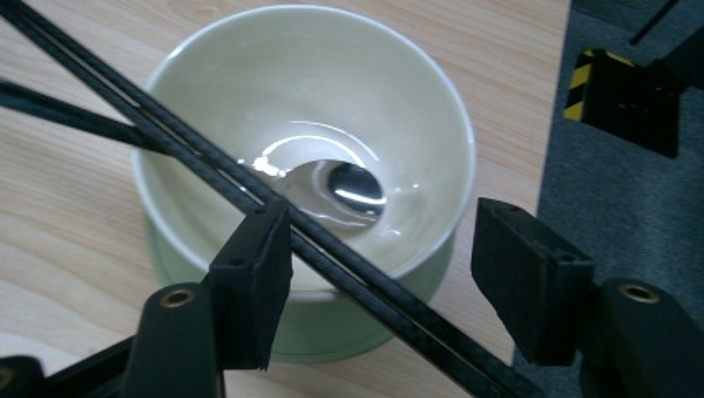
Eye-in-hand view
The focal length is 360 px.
**What's the range from the camera to pixel column 87, row 304? A rough figure will do.**
0.16 m or so.

**Estimate how far from the lens pixel column 173, row 80 is. A rough figure will do.**
Estimated at 0.13 m.

**How far is the bowl at column 399, row 106 from me, looking through this camera? A rough figure will do.**
Roughly 0.17 m from the viewpoint.

